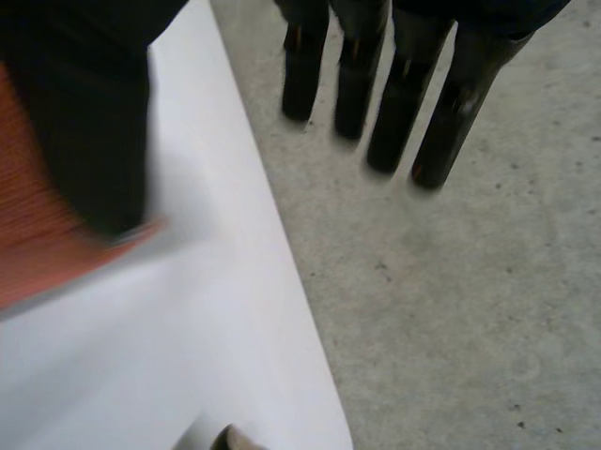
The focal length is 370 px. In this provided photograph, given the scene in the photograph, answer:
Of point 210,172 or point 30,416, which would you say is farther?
point 210,172

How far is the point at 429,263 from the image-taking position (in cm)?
45.1

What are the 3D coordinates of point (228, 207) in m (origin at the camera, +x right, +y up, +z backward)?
(-0.063, 0.013, -0.340)

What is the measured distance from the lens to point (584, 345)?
0.418 meters

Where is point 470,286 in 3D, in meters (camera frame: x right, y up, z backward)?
(0.208, -0.078, -0.443)

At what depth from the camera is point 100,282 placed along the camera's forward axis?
0.174 m

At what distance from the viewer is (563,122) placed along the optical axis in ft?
1.318

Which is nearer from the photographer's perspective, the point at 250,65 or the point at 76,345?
the point at 76,345

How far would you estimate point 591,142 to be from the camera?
1.304 feet

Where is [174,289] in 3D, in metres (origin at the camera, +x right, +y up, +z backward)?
(-0.075, -0.041, -0.225)

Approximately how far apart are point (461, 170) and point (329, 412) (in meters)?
0.328

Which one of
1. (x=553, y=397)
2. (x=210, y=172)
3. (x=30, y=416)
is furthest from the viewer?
(x=553, y=397)

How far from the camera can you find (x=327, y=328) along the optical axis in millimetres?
491

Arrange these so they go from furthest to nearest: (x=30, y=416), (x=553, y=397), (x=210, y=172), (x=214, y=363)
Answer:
(x=553, y=397)
(x=210, y=172)
(x=214, y=363)
(x=30, y=416)

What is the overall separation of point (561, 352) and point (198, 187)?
444 millimetres

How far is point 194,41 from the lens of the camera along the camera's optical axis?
1.269 ft

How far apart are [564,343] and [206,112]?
18.61 inches

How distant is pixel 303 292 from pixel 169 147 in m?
0.280

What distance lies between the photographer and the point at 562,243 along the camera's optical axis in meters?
0.413

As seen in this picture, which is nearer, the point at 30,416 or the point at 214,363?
the point at 30,416

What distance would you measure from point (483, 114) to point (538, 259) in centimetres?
17.8

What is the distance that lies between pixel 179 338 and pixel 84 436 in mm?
76

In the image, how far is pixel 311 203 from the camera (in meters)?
0.481
